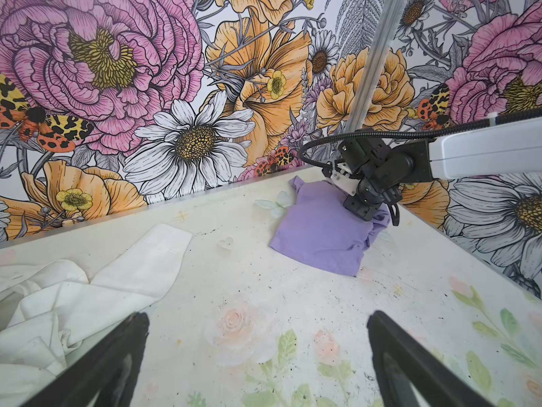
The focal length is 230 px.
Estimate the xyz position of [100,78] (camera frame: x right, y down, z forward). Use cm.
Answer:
(-31.2, -21.4, 39.2)

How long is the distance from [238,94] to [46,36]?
13.77 inches

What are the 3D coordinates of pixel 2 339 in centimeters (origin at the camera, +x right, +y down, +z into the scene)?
(-34.5, 16.3, 27.8)

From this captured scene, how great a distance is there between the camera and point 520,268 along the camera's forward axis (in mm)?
583

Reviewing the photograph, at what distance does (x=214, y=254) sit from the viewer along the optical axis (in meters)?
0.477

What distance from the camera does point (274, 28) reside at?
0.513 metres

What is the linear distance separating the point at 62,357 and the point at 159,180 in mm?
366

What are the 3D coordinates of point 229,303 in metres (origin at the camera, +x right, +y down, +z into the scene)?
(-0.076, 0.164, 0.405)

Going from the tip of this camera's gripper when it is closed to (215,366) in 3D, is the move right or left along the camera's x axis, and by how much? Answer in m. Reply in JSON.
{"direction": "left", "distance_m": 0.076}

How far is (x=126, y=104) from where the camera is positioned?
0.435 metres

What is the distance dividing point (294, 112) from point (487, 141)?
475mm

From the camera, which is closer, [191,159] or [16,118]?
[16,118]

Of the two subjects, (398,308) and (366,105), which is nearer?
(398,308)

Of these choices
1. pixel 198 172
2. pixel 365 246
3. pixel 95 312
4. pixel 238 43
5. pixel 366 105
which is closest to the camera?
pixel 95 312

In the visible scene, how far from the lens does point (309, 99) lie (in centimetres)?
68.0

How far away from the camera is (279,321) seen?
0.395 m

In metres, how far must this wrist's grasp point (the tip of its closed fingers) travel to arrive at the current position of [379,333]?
0.048

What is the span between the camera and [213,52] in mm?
469

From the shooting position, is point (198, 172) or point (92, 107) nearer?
point (92, 107)

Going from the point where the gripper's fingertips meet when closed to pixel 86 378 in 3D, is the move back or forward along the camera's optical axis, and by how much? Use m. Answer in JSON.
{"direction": "back", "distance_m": 0.033}

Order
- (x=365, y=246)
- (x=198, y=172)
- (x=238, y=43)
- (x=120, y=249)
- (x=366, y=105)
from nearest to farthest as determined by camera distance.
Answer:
(x=120, y=249), (x=238, y=43), (x=365, y=246), (x=198, y=172), (x=366, y=105)

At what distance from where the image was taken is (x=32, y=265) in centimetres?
37.8

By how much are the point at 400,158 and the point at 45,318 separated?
0.558 metres

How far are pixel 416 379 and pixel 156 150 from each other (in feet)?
1.866

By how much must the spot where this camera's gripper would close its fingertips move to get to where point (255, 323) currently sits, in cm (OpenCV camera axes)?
(-2.1, 13.9, 29.1)

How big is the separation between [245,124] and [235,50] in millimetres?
165

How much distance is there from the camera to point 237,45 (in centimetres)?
48.9
